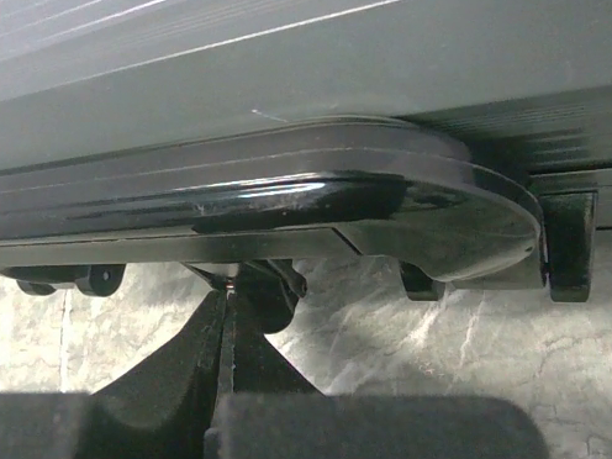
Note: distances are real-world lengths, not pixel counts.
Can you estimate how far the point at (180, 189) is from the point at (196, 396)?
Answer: 3.1 centimetres
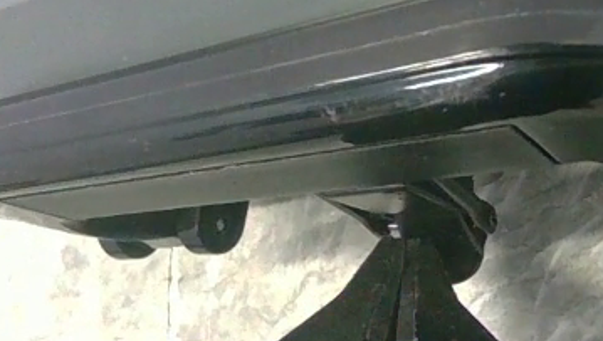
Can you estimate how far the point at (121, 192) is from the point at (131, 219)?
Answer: 3.6 centimetres
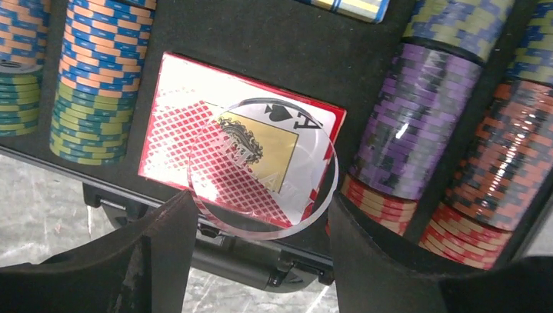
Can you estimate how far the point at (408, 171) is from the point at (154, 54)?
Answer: 13.6 centimetres
